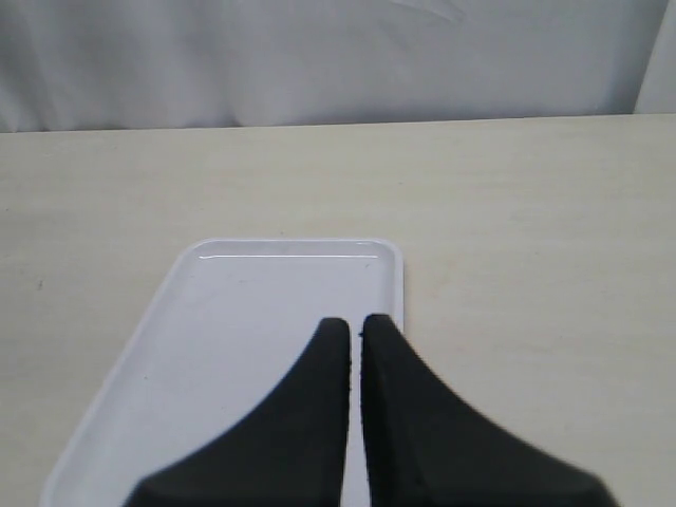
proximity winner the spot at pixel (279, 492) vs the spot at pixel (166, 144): spot at pixel (279, 492)
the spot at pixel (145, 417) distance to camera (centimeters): 33.1
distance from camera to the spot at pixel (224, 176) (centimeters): 58.3
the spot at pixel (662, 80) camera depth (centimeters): 60.4
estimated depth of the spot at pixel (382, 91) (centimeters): 65.5
